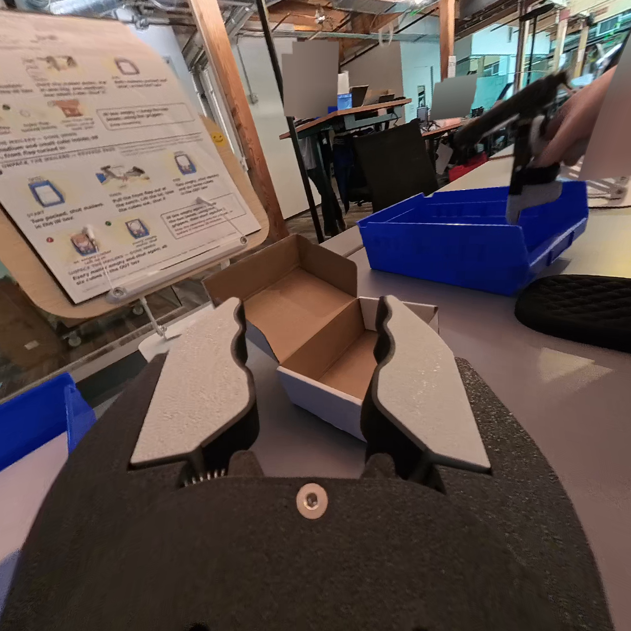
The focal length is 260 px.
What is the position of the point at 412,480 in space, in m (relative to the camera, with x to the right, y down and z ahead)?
(0.024, 0.042, 0.067)

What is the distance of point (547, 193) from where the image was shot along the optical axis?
0.368 metres

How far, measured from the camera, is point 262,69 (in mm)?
4561

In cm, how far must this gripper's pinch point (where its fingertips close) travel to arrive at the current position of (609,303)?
34.5

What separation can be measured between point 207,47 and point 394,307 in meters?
3.481

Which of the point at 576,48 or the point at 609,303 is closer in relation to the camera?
the point at 609,303

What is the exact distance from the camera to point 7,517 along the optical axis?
0.628 feet

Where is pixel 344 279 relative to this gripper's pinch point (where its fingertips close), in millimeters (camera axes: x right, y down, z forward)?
(40, -40, 212)

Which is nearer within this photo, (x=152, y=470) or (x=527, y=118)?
(x=152, y=470)

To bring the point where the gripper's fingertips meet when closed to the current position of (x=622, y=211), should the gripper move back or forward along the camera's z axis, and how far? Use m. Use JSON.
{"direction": "forward", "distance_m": 0.433}

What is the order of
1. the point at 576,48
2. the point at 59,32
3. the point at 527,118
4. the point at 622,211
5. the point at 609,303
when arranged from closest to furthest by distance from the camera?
1. the point at 609,303
2. the point at 527,118
3. the point at 59,32
4. the point at 622,211
5. the point at 576,48

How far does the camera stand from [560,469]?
0.607ft

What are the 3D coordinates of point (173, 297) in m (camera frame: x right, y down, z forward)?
(-1.634, -0.210, 3.043)

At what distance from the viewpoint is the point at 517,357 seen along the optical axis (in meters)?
0.276

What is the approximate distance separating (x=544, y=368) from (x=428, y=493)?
0.288 m

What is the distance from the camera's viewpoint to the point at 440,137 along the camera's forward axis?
189.07 inches

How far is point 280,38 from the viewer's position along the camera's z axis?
456.7 cm

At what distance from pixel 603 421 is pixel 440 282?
27.8 cm

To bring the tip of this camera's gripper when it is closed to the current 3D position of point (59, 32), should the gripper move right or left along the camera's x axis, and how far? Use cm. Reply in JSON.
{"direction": "left", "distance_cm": 36.1}

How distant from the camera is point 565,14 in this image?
4.532m

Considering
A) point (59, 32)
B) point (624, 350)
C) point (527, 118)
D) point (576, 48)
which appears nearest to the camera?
point (624, 350)

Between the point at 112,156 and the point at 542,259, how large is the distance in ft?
1.931

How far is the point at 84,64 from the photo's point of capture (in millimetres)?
362

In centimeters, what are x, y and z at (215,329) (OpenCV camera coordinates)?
(-3.8, 0.5, 10.0)

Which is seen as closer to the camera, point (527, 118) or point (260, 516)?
point (260, 516)

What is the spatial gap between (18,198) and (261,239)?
0.299 metres

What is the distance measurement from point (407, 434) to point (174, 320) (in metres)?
0.612
